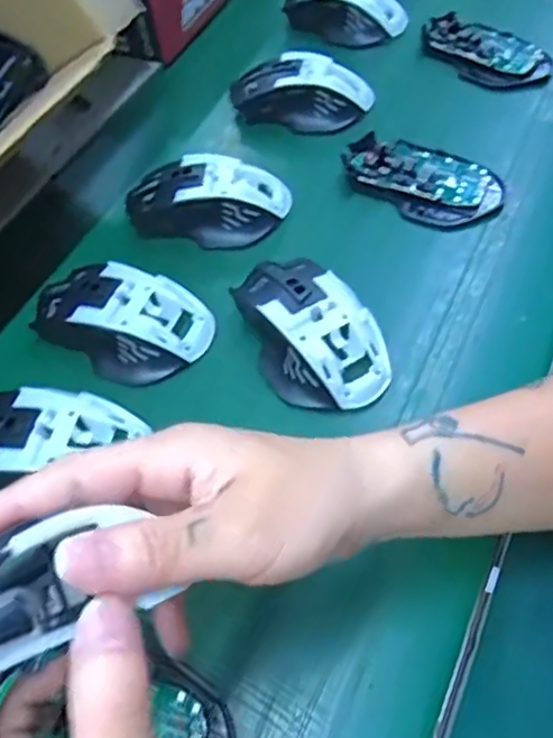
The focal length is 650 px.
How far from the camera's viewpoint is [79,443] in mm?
353

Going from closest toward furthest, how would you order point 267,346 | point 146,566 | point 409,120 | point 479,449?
point 146,566 → point 479,449 → point 267,346 → point 409,120

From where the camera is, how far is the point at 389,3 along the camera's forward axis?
58.7 cm

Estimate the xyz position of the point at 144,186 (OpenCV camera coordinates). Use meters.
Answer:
(-0.096, -0.132, 0.468)

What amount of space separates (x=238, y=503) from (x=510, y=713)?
0.178 m

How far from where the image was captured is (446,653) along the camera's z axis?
1.022ft

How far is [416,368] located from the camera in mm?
393

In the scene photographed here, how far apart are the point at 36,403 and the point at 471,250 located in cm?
29.4

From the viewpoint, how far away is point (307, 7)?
59.0cm

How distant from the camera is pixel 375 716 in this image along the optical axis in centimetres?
29.6

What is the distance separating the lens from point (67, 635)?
19.1cm

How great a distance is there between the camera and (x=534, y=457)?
0.876 ft

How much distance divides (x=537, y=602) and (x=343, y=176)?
0.314 meters

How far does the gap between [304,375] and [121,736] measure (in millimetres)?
223

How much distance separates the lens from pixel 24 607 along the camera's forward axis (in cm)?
18.8

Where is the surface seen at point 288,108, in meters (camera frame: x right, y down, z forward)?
(0.010, -0.207, 0.511)

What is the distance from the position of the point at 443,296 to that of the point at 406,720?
242 millimetres

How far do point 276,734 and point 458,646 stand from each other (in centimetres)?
9.4

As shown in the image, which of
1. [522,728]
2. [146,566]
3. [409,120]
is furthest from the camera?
[409,120]

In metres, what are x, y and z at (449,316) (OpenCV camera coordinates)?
(0.109, -0.033, 0.408)

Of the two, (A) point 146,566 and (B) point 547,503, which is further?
(B) point 547,503

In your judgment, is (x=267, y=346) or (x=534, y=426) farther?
(x=267, y=346)

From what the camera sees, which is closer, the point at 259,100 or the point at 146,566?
the point at 146,566
